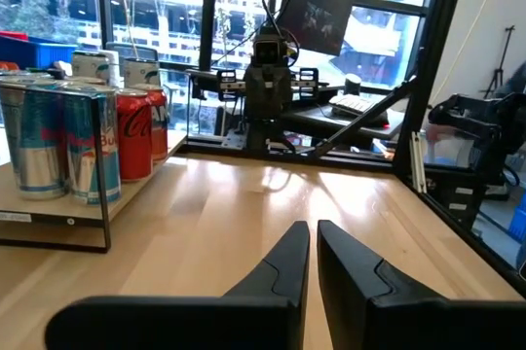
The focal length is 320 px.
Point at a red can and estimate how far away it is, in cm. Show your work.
Position in the image: (133, 115)
Edges: (133, 89), (136, 179)
Apparent size = sqrt((136 - 133)^2 + (179 - 89)^2) = 90 px
Physical size ≈ 12.3 cm
Depth = focal length * physical size / apparent size = 320 * 12.3 / 90 = 43.7 cm
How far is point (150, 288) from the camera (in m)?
0.319
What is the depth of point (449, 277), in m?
0.408
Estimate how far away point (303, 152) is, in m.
0.766
